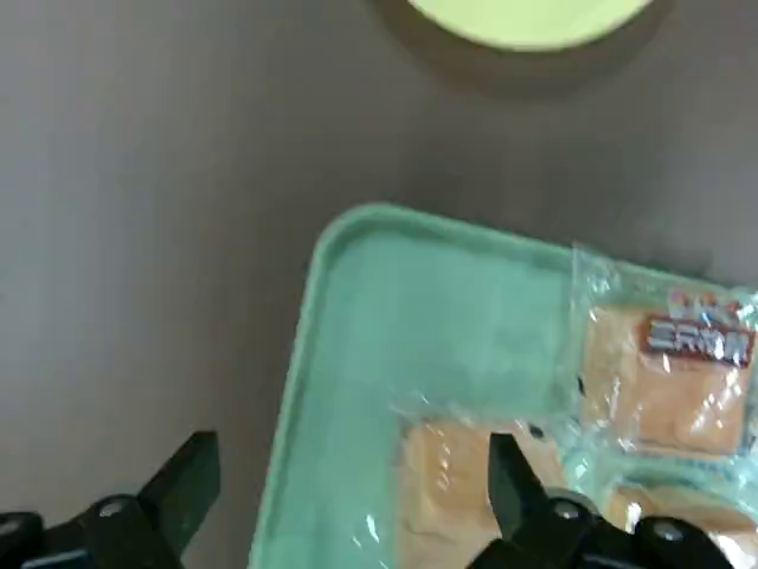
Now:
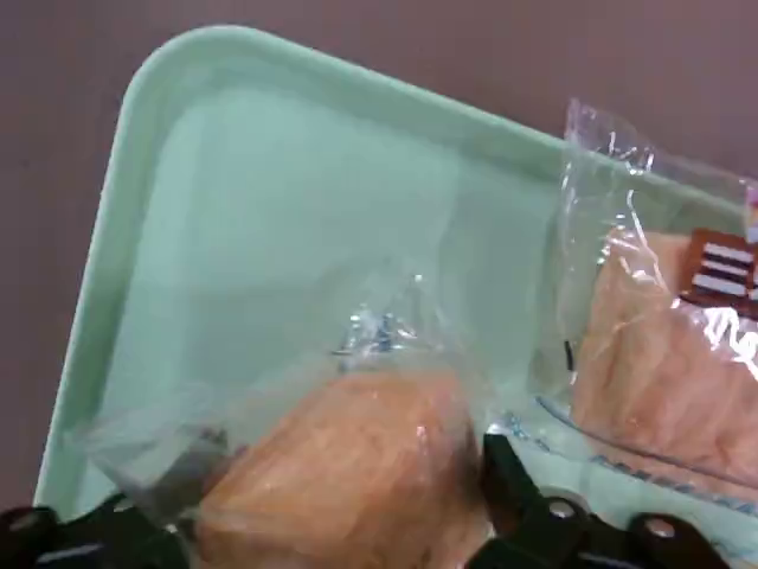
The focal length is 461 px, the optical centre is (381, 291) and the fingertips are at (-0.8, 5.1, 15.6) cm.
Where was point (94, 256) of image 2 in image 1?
[299, 359]
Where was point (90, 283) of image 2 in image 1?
[297, 374]
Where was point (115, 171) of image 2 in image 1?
[312, 304]
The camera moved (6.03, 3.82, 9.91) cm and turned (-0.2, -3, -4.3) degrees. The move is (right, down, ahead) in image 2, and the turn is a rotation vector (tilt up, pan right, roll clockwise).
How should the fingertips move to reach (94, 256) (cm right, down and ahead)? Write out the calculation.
In image 1: (299, 359)
Lens distortion: small
Without the rotation = (299, 359) rotated by (0.2, 3, 4.3) degrees = (319, 351)
Disparity in x = 319 − 94 = 225 px
Pixels from centre = 319 − 381 = -62 px
Depth = (focal length × move right − pixels from centre × move ahead) / disparity = (461 × 6.03 − (-62) × 9.91) / 225 = (2779.83 − (-614.42)) / 225 = 3394.25 / 225 = 15.1 cm
Right of the camera = (x − centre x) × depth / focal length = (94 − 381) × 15.1 / 461 = -9.4 cm
Down from the camera = (y − centre y) × depth / focal length = (256 − 291) × 15.1 / 461 = -1.1 cm
Offset = (right, down, depth) − fingertips = (-9.4, -1.1, 15.1) − (-0.8, 5.1, 15.6) = (-8.6, -6.2, -0.5) cm
Between the fingers? no
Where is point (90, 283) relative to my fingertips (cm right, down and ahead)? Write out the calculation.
In image 1: (297, 374)
Lens distortion: small
Without the rotation = (297, 374) rotated by (0.2, 3, 4.3) degrees = (316, 366)
Disparity in x = 316 − 90 = 226 px
Pixels from centre = 316 − 381 = -65 px
Depth = (focal length × move right − pixels from centre × move ahead) / disparity = (461 × 6.03 − (-65) × 9.91) / 226 = (2779.83 − (-644.15)) / 226 = 3423.98 / 226 = 15.2 cm
Right of the camera = (x − centre x) × depth / focal length = (90 − 381) × 15.2 / 461 = -9.6 cm
Down from the camera = (y − centre y) × depth / focal length = (283 − 291) × 15.2 / 461 = -0.3 cm
Offset = (right, down, depth) − fingertips = (-9.6, -0.3, 15.2) − (-0.8, 5.1, 15.6) = (-8.8, -5.4, -0.4) cm
Between the fingers? no
